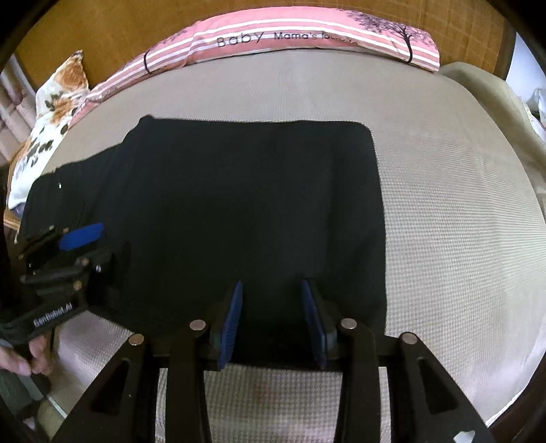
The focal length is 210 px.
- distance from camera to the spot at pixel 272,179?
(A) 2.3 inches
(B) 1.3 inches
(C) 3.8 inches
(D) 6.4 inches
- (D)
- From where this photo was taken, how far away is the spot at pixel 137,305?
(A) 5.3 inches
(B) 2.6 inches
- (A)
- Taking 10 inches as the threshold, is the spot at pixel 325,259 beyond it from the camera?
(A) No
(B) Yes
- (A)
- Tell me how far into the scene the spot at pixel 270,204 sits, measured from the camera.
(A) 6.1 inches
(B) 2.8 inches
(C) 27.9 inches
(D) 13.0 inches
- (A)
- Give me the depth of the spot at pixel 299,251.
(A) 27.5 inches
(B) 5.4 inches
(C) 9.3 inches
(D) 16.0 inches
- (B)
